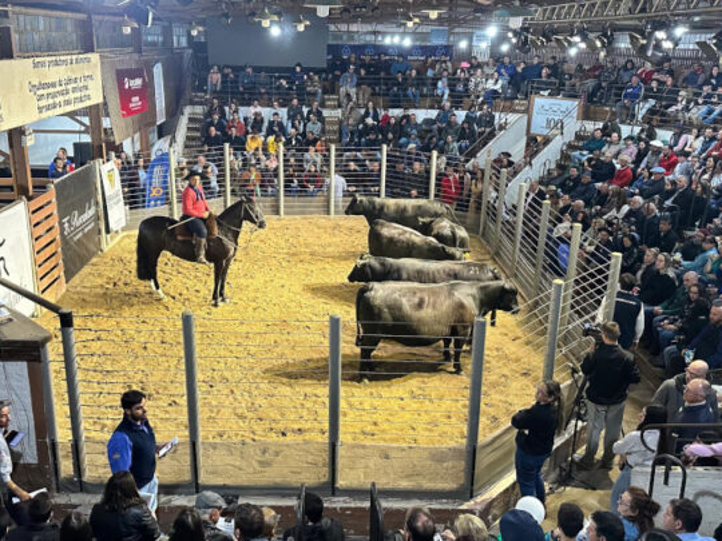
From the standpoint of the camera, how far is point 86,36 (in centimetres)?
1553

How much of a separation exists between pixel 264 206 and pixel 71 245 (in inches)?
218

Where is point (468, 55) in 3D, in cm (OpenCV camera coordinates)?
(582, -1166, 3889)

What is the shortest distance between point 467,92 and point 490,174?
38.4 feet

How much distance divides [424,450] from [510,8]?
1784cm

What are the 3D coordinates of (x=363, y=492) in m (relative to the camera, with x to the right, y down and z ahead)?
(0.02, 1.97, 6.35)

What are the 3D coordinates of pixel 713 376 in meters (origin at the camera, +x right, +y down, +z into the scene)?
(3.88, 1.16, 7.94)

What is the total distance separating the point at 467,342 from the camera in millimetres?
9504

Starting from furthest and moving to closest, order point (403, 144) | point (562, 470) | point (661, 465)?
point (403, 144) > point (562, 470) > point (661, 465)

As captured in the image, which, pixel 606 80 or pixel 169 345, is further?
pixel 606 80

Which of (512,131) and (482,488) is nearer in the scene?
(482,488)

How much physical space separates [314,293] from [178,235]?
2383 millimetres

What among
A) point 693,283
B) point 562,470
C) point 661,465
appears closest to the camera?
point 661,465

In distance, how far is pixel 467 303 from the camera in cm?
921

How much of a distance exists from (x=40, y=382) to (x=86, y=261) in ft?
24.7

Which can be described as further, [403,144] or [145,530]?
[403,144]

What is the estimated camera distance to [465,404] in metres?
7.94

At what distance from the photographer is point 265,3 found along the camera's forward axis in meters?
20.5

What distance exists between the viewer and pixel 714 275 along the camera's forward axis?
985 cm

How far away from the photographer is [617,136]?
16.7 meters

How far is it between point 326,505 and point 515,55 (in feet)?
108

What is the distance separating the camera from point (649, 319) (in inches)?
388

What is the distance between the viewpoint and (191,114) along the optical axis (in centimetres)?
2390
